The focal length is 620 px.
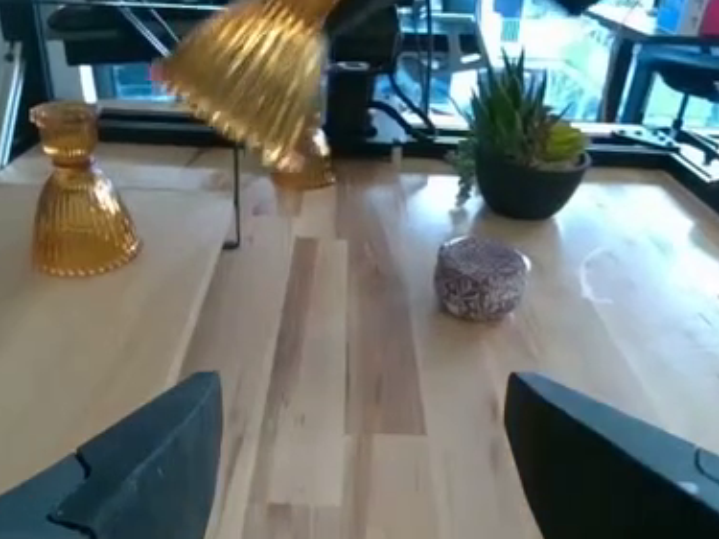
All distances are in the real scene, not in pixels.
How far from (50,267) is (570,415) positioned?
1.119 feet

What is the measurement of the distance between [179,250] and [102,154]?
345mm

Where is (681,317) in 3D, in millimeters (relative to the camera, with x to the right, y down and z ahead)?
(229, 35, 457)

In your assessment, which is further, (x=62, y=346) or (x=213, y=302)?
(x=213, y=302)

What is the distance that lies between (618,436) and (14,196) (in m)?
0.48

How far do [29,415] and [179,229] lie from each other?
193 mm

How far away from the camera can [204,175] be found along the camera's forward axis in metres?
0.64

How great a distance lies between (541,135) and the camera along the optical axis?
55.4 cm

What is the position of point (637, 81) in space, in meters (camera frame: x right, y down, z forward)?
(1.397, -0.947, 3.250)

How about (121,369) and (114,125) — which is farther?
(114,125)

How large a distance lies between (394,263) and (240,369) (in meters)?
0.18

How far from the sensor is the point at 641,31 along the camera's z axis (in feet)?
7.68

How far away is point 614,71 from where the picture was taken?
8.619ft

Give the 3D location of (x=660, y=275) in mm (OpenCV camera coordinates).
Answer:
(239, 5, 511)

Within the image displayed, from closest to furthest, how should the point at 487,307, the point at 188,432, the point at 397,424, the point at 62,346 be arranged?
the point at 188,432 → the point at 62,346 → the point at 397,424 → the point at 487,307

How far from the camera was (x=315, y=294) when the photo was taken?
451 millimetres

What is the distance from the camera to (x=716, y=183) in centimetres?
65.0

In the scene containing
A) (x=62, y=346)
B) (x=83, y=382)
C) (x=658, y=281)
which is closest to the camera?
(x=83, y=382)

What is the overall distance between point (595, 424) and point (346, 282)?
15.25 inches

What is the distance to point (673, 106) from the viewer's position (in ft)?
11.47

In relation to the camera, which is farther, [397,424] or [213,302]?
[213,302]

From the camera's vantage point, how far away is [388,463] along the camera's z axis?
312 mm

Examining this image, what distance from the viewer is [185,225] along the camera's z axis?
43.4 cm
